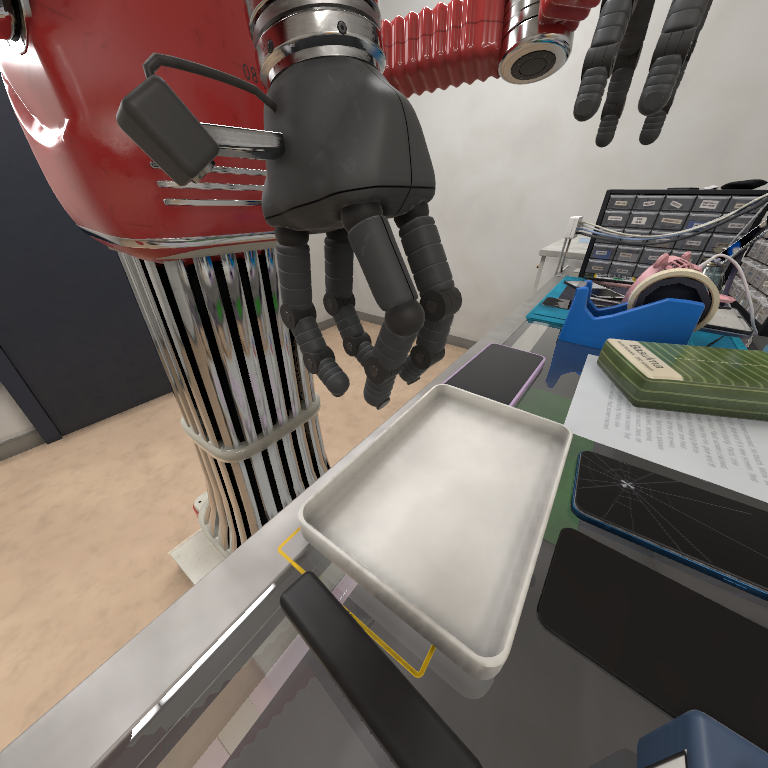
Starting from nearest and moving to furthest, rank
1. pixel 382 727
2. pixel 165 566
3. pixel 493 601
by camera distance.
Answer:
1. pixel 382 727
2. pixel 493 601
3. pixel 165 566

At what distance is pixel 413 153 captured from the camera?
136 mm

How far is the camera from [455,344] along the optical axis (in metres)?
2.52

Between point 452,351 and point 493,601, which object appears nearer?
point 493,601

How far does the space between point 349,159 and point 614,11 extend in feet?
0.71

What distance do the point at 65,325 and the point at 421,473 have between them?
190.4 cm

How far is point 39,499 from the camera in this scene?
1.21 meters

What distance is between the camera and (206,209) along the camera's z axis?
1.291 ft

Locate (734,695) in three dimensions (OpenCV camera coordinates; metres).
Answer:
(0.156, 0.139, 0.137)

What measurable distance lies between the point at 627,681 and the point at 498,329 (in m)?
0.45

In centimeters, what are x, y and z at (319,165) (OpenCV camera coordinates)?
(-2.7, -9.1, 12.9)

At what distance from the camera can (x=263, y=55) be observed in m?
0.13

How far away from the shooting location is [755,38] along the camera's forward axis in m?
1.20

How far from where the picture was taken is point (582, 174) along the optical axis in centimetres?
165.3

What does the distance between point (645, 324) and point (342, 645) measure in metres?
0.50

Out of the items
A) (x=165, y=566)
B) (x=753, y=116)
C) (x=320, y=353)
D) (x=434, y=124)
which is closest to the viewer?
(x=320, y=353)

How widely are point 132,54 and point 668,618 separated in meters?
0.64

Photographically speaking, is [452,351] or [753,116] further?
[452,351]

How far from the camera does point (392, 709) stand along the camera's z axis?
0.12m

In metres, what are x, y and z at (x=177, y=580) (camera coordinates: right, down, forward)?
(-0.648, 0.617, 0.965)

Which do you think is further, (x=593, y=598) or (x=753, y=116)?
(x=753, y=116)

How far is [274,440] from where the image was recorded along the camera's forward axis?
63.3cm

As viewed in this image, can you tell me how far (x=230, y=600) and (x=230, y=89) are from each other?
539mm
